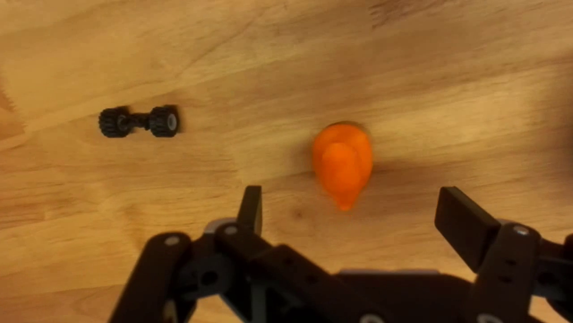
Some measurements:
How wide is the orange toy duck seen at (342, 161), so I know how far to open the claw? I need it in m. 0.038 meters
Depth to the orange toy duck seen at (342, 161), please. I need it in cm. About 19.6 centimeters from the camera.
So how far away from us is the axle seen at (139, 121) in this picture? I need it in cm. It's 22.1 centimeters away.
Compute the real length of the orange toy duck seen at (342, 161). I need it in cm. About 5.8 centimeters, I think.
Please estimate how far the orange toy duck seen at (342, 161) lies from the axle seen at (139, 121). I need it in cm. approx 13.8 centimeters
